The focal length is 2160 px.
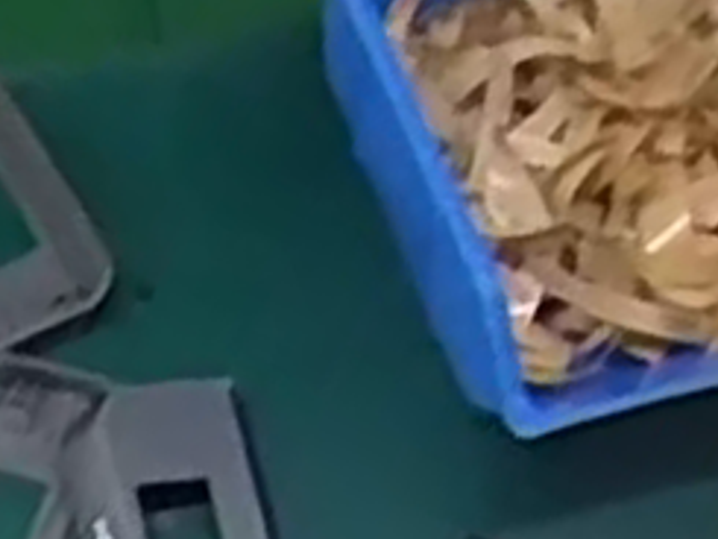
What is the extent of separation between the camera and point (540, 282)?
438 mm

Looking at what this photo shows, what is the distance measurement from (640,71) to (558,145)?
0.085ft

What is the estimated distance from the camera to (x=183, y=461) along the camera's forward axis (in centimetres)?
42.4

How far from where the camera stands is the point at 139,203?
1.532ft

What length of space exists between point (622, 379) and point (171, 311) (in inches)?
3.82

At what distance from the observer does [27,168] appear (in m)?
0.469

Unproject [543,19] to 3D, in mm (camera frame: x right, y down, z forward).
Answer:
(40, -54, 467)

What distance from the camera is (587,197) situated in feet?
1.471

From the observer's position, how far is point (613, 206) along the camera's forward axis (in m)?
0.448

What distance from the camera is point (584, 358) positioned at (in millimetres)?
437

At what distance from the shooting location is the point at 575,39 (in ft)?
1.540

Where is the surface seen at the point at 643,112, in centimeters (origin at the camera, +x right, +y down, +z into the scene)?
(5.9, -3.3, 45.0)

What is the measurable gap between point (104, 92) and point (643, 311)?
13.4 centimetres

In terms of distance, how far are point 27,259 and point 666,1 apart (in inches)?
5.73

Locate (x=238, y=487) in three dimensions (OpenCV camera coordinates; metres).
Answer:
(-0.023, 0.043, 0.424)

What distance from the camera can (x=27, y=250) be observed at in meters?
0.459
